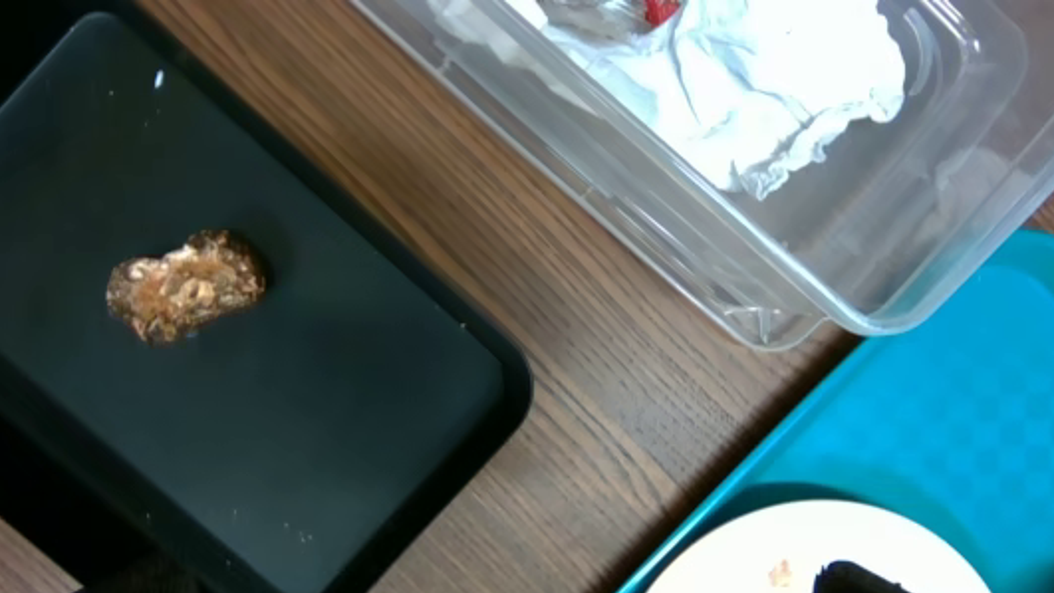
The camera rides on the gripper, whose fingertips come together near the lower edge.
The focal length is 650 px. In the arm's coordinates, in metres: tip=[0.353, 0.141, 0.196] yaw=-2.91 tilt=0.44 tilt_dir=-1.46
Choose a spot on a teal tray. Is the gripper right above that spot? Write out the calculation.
Teal tray: at (965, 427)
Where the gripper would land: (478, 423)
Offset right in the image ≈ 0.236 m
Offset up in the image ≈ 0.001 m
Image right, in the arm's axes = (cos(yaw), sin(yaw)) = (cos(-2.91), sin(-2.91)) = (-0.973, -0.230)
Image up, in the arm's axes = (-sin(yaw), cos(yaw)) = (0.230, -0.973)
Move = offset right × image right + offset up × image up = 0.236 × (-0.973, -0.230) + 0.001 × (0.230, -0.973) = (-0.229, -0.055) m
Target = tip + move = (0.353, 0.141) + (-0.229, -0.055) = (0.124, 0.086) m
Distance to move = √((-0.229)² + (-0.055)²) = 0.236 m
Lined up (within 0.02 m)? 0.236 ≥ 0.02, so no
